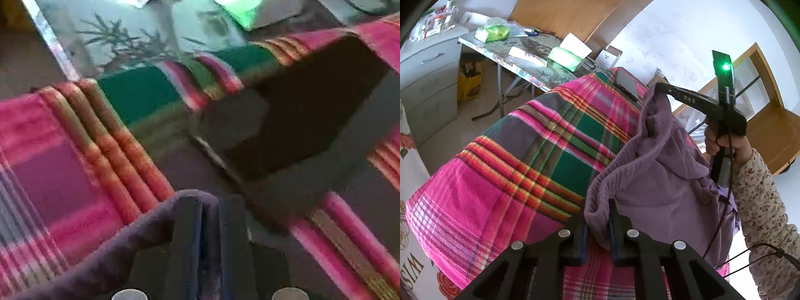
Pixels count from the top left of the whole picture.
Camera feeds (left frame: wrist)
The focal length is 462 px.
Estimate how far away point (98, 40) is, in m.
0.462
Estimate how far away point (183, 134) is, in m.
0.246
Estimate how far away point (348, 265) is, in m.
0.218
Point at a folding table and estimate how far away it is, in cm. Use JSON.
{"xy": [98, 31], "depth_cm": 47.0}
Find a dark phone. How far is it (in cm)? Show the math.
Pixel: (308, 129)
Edge pixels: (271, 73), (354, 177)
Apparent span = sqrt((354 - 271)^2 + (177 - 73)^2) = 133 px
Actual span: about 8.0 cm
Distance = focal length * actual span / apparent span = 462 * 8.0 / 133 = 27.8 cm
